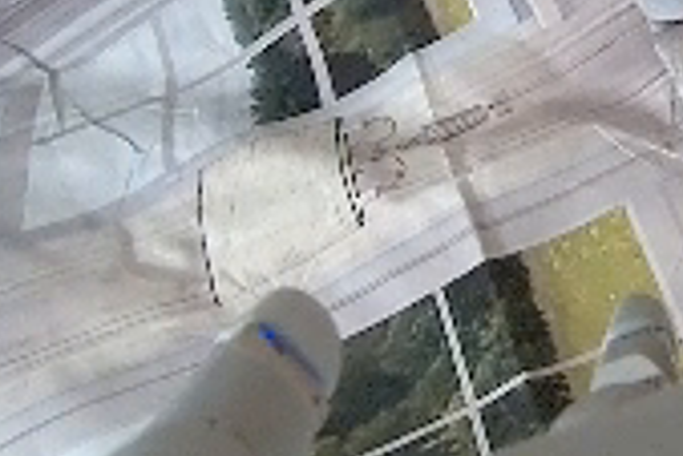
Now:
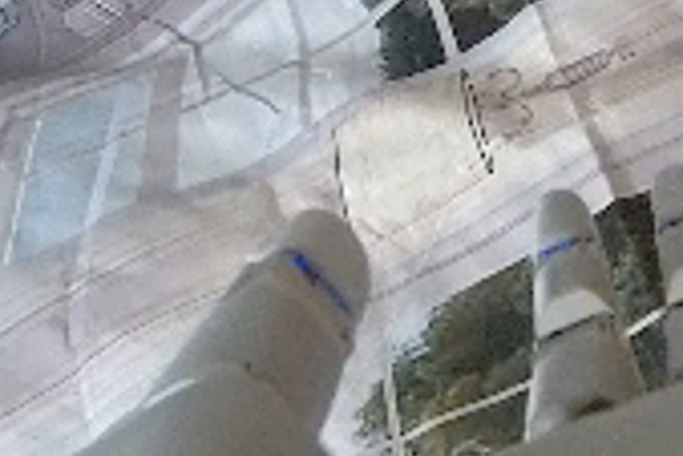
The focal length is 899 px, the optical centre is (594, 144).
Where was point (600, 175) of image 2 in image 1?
[471, 234]
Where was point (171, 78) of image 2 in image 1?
[23, 107]
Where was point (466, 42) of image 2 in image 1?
[342, 88]
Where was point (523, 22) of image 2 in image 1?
[401, 71]
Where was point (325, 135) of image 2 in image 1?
[189, 178]
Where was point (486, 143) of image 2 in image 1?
[358, 195]
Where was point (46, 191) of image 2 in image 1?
out of view
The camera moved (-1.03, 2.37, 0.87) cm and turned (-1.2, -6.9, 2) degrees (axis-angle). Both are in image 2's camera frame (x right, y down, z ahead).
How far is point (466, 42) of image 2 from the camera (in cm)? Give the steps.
Same point in image 1: (342, 88)
Lens distortion: small, but non-square pixels can throw off triangulation
Estimated depth ≈ 68.2 cm
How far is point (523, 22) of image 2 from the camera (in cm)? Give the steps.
Same point in image 1: (401, 71)
Lens distortion: small, but non-square pixels can throw off triangulation
Estimated depth ≈ 66.6 cm
